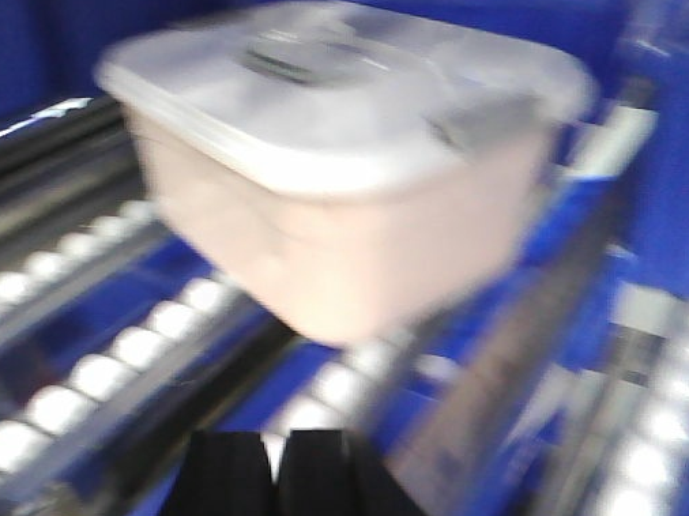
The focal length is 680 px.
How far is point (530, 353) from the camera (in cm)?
41.5
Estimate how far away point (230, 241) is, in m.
0.447
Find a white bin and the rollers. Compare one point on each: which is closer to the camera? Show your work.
White bin: pixel (343, 179), depth ≈ 33.1 cm
Rollers: pixel (93, 383), depth ≈ 46.0 cm
Comparison: 33.1 < 46.0
Closer to the camera: white bin
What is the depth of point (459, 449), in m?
0.359
